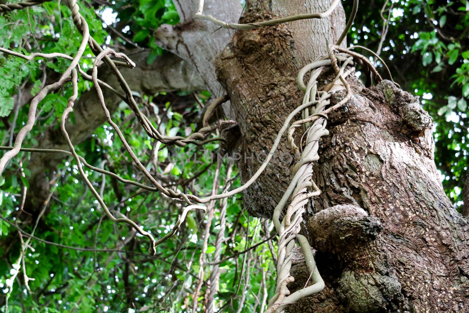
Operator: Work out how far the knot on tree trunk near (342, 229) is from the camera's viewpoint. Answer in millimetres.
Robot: 1586
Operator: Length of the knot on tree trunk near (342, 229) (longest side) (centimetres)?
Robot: 18.0
